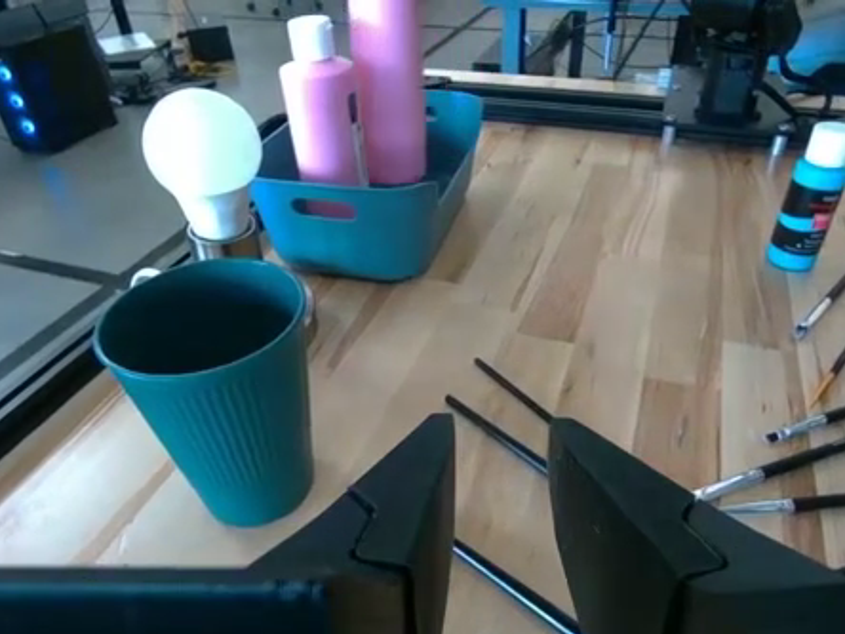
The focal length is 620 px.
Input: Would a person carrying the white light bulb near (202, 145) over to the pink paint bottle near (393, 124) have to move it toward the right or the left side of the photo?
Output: Right.
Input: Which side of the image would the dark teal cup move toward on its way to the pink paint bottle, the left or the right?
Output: Right.
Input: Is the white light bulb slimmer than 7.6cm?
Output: Yes.
